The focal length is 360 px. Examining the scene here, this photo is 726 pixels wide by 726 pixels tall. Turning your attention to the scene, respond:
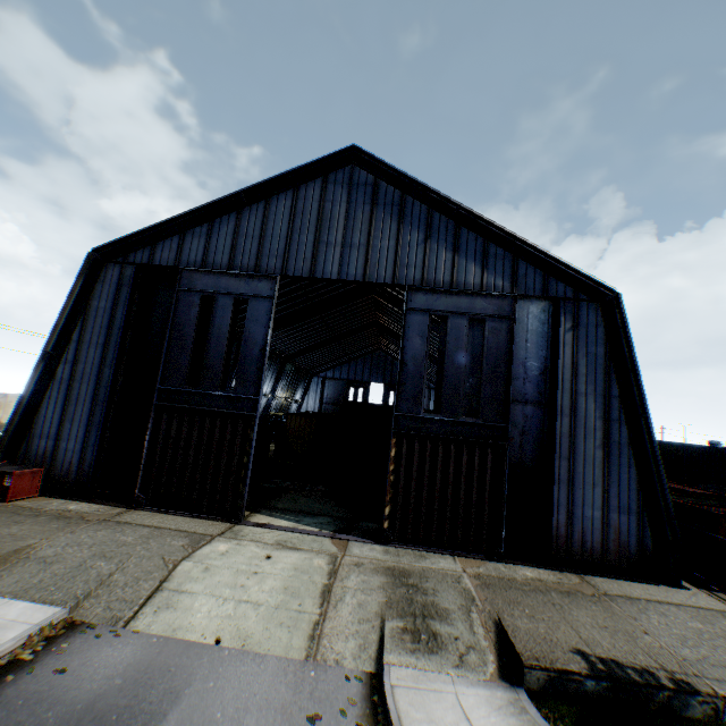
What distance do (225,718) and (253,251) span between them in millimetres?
15477

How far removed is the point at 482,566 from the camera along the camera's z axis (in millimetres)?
12969

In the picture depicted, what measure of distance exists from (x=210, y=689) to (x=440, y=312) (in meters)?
13.4

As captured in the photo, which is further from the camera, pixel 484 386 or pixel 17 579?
pixel 484 386

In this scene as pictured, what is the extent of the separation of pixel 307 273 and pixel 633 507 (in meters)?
16.1

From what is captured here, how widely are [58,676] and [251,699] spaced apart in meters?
3.70

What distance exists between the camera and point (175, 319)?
16.2 m

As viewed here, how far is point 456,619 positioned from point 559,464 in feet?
25.1

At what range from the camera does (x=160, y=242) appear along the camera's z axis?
55.7 feet

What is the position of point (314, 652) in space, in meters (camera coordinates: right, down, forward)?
(-1.11, 6.66, 8.34)

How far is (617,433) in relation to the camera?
562 inches

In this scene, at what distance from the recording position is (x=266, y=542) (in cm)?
1290

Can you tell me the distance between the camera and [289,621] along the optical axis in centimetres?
909

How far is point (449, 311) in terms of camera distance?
50.1ft

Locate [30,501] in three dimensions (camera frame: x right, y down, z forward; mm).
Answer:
(-13177, 5500, 14367)

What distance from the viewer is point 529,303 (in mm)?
15281

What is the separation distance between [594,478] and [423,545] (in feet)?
23.4

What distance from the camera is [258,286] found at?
16.1 m

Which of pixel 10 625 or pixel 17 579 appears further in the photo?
pixel 17 579

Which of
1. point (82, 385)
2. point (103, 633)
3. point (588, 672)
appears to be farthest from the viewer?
point (82, 385)

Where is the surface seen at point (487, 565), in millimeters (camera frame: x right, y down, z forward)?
(4491, 7321, 13125)

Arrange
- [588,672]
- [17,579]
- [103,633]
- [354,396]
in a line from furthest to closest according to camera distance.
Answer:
1. [354,396]
2. [17,579]
3. [103,633]
4. [588,672]

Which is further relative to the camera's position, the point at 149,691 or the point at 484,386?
the point at 484,386
